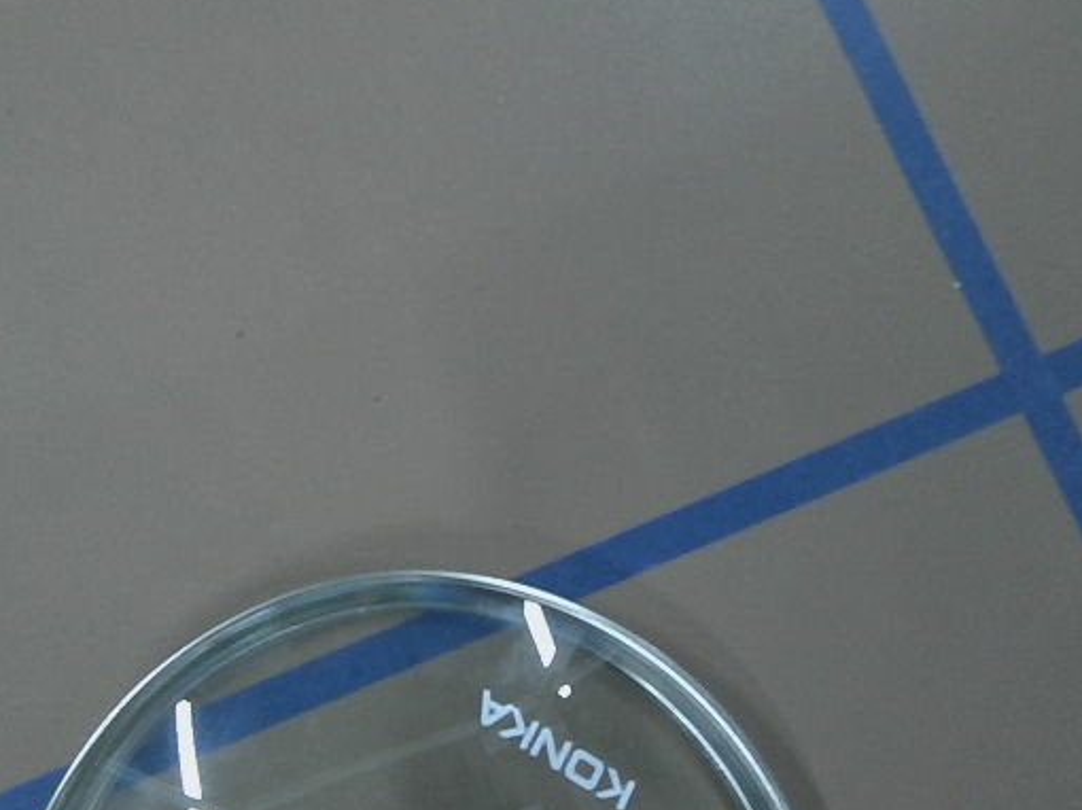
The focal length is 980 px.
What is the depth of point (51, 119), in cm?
24.4
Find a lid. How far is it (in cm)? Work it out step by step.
Position in the image: (395, 768)
Opposite edges: (71, 770), (764, 770)
Span in pixels = 764 - 71 = 693 px
Actual span ≈ 15.2 cm
Depth = focal length · actual span / span in pixels = 980 · 15.2 / 693 = 21.5 cm
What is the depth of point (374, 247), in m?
0.236
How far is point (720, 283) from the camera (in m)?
0.232
